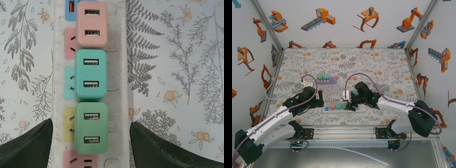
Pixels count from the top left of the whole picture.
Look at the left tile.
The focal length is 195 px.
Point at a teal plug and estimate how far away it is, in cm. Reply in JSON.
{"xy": [91, 75], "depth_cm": 15.3}
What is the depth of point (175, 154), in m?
0.081
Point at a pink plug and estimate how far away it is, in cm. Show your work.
Position in the image: (91, 23)
Endpoints: (76, 24), (107, 24)
Size in pixels = 107 - 76 = 31 px
True size ≈ 2.5 cm
Depth = focal length * true size / size in pixels = 195 * 2.5 / 31 = 15.7 cm
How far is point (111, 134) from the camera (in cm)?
19.5
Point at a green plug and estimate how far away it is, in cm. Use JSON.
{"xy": [91, 127], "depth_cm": 14.8}
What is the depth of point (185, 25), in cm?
24.9
